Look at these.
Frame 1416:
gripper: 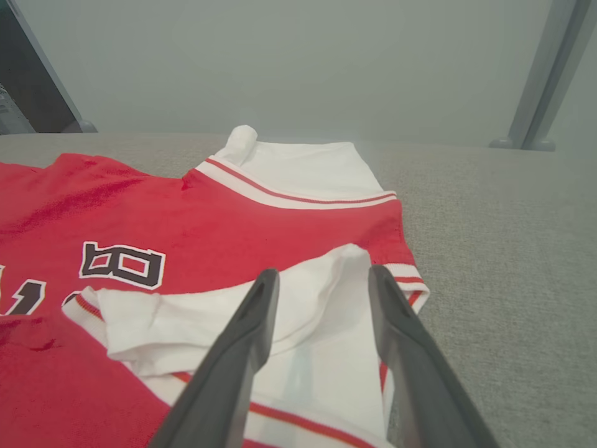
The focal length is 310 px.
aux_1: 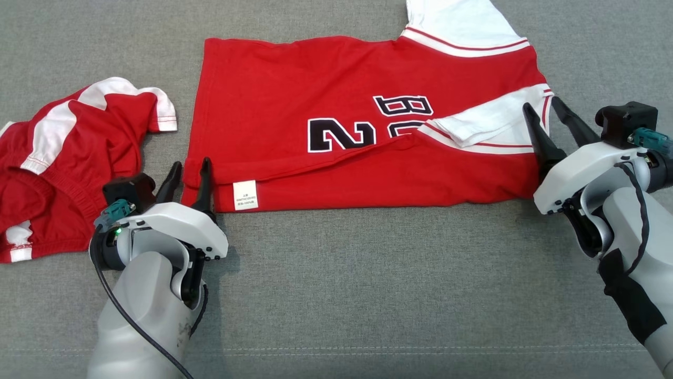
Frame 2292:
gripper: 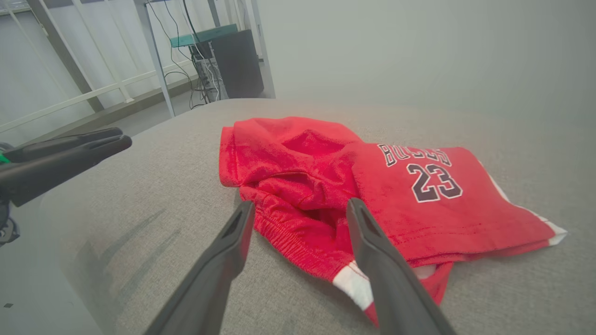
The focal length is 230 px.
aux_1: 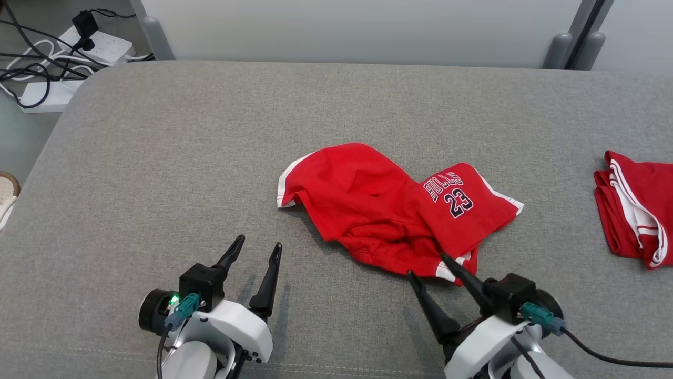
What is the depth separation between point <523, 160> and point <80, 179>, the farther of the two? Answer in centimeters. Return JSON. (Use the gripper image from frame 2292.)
{"result_cm": 12.5}
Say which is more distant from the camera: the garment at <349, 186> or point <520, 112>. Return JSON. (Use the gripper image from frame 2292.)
{"result": "point <520, 112>"}
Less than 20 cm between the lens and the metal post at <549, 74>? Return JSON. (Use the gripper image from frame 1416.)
{"result": false}
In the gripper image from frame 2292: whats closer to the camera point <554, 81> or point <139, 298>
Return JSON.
{"result": "point <139, 298>"}
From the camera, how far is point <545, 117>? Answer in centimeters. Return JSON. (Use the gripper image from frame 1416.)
{"result_cm": 48.0}
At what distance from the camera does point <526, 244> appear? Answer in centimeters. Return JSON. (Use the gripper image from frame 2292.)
{"result_cm": 15.2}
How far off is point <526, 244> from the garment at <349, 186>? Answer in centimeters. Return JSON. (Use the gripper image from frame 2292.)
{"result_cm": 12.7}
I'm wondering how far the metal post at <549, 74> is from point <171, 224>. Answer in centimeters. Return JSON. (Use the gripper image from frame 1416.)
{"result_cm": 57.5}
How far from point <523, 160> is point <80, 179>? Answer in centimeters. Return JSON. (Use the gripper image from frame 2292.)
{"result_cm": 61.9}
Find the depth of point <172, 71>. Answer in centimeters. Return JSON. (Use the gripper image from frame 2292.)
{"result_cm": 170.6}
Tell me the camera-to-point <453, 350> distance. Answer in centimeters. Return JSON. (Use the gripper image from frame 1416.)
{"result_cm": 14.2}
